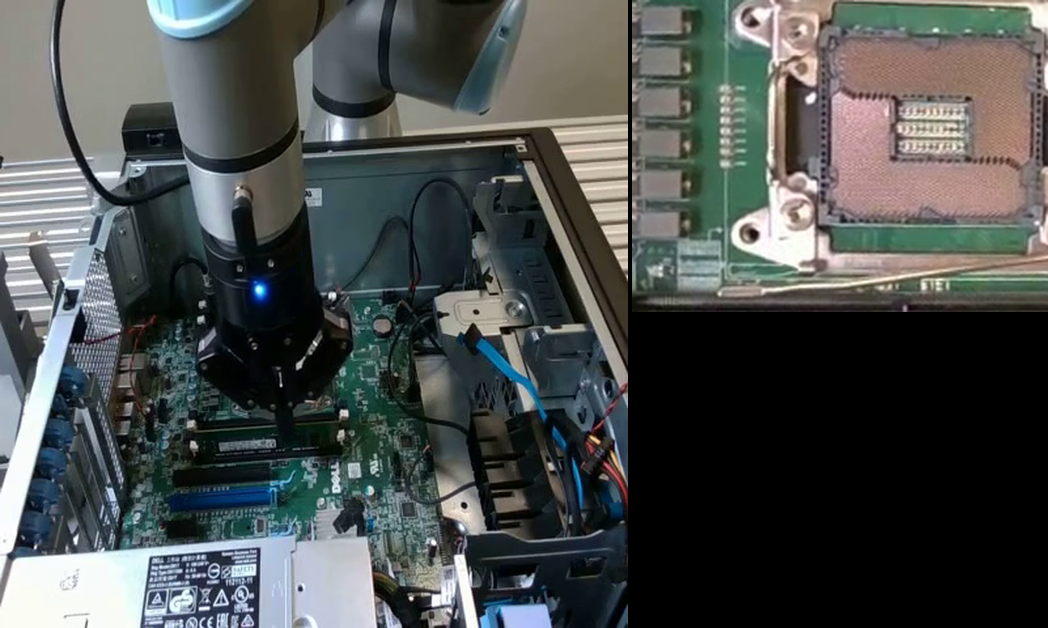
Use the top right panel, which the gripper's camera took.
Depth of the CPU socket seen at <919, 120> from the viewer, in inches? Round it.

About 8 inches

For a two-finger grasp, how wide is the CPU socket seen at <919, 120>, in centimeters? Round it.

About 6 centimeters

